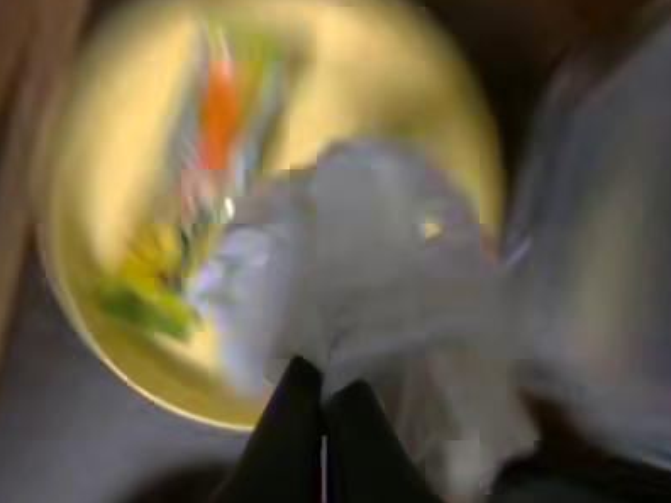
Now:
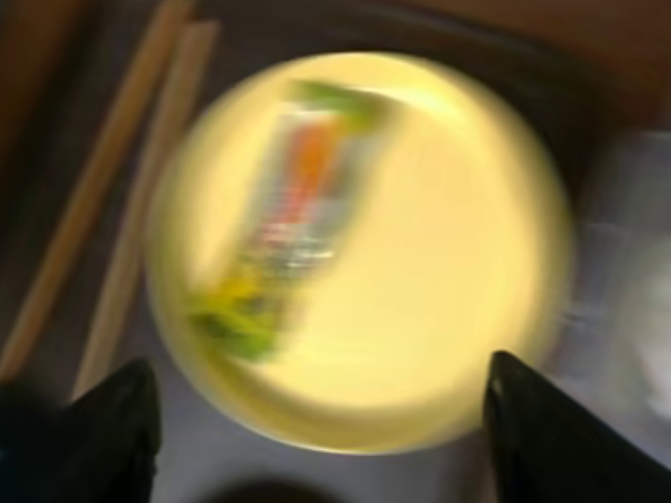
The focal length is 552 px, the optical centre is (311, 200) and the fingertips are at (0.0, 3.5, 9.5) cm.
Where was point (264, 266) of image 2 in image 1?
[182, 227]
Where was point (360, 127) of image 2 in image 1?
[272, 67]
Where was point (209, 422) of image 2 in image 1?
[132, 414]
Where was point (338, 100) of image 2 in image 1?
[247, 32]
